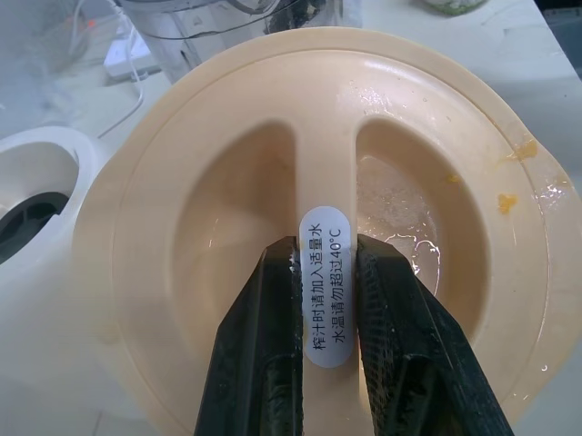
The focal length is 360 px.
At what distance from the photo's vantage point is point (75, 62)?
0.529 m

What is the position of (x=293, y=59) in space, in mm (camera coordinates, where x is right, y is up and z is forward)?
(1, 47, 102)

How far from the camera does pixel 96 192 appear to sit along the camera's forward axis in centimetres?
9.7

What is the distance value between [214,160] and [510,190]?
3.27 inches

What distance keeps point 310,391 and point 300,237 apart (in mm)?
39

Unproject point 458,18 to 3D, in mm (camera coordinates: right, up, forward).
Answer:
(195, 235, 402)

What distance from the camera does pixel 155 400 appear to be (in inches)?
3.66

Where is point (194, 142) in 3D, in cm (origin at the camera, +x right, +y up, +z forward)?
(-2.7, 2.2, 9.8)

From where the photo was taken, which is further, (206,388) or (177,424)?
(177,424)

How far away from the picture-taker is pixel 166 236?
0.096 m

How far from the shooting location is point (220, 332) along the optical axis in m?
0.069

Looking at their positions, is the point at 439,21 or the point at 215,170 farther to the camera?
the point at 439,21

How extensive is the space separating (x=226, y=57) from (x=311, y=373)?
9.1cm

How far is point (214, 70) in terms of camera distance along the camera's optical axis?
0.103m

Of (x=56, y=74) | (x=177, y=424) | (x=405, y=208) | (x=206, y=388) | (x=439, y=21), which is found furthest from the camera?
(x=56, y=74)

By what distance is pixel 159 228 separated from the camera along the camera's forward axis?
0.096 metres

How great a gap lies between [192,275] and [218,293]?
0.011m

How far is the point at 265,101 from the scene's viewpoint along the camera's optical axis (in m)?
0.098

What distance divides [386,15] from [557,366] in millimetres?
450

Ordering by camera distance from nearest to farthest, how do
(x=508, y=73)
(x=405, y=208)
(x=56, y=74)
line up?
(x=405, y=208), (x=508, y=73), (x=56, y=74)

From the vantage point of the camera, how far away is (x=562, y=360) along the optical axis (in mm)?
95

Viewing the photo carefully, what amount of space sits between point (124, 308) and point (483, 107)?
0.381 ft

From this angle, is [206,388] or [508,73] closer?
[206,388]
